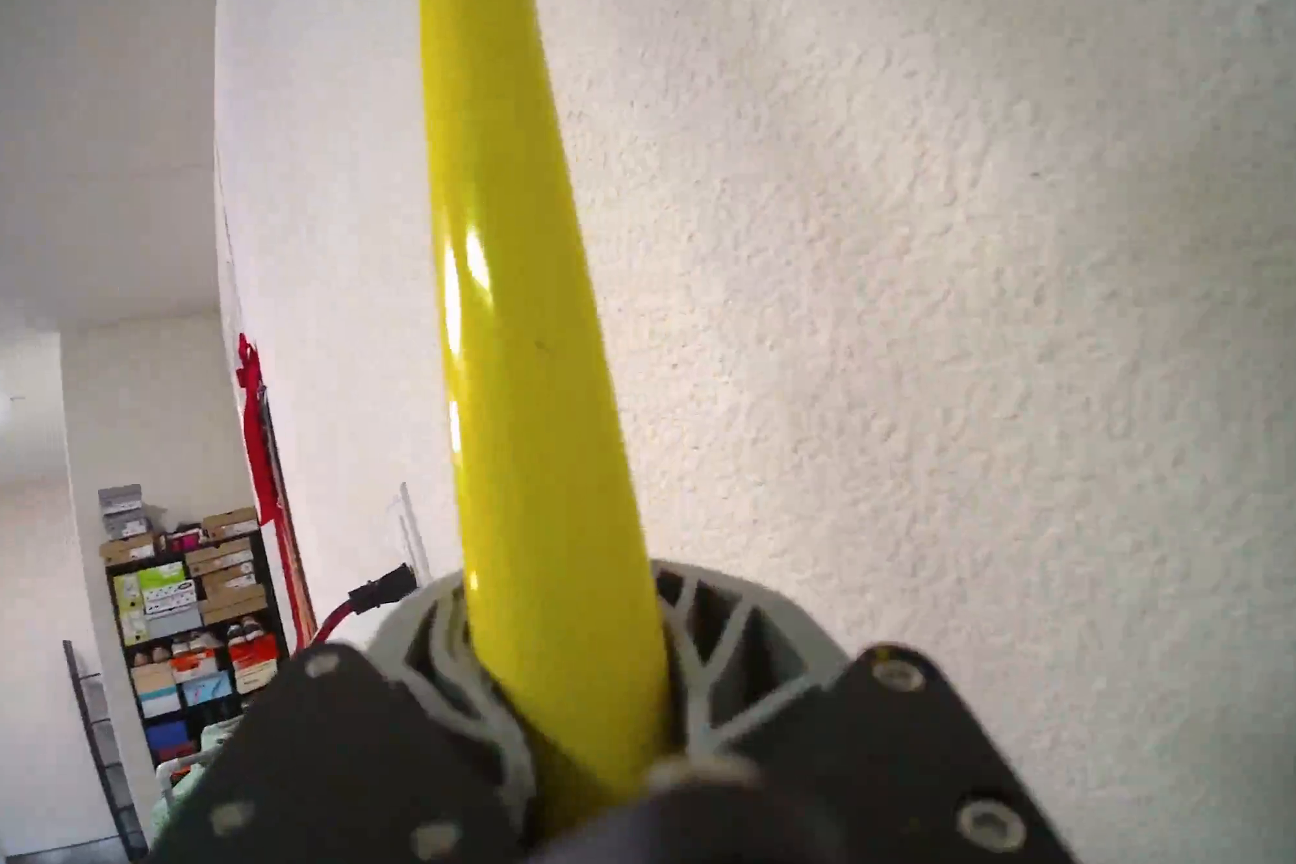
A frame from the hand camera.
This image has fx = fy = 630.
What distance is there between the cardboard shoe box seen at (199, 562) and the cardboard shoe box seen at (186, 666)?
The distance of the cardboard shoe box seen at (199, 562) from the cardboard shoe box seen at (186, 666) is about 18.4 inches.
